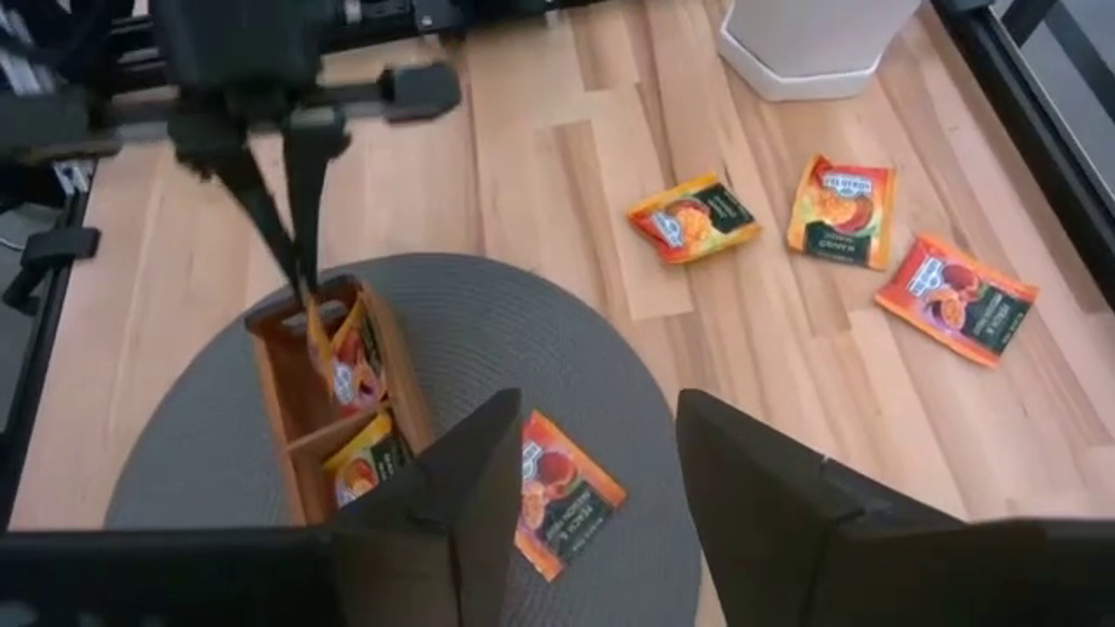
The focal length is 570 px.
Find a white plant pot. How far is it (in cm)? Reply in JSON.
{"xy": [804, 46], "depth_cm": 39.0}
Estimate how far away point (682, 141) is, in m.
0.431
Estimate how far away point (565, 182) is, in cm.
42.8
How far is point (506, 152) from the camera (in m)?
0.445
